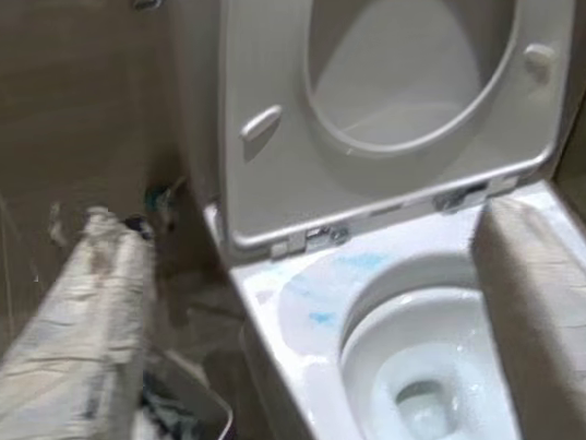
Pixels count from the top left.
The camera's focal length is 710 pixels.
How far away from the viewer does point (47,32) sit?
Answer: The camera sees point (47,32) at a depth of 89.7 cm.
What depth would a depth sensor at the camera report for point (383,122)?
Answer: Point (383,122) sits 76.0 cm from the camera.
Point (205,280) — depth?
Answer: From where the picture was taken, point (205,280) is about 133.9 cm away.
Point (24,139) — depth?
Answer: From the viewpoint of this photo, point (24,139) is 100.0 cm away.
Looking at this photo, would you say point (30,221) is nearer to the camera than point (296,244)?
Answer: no
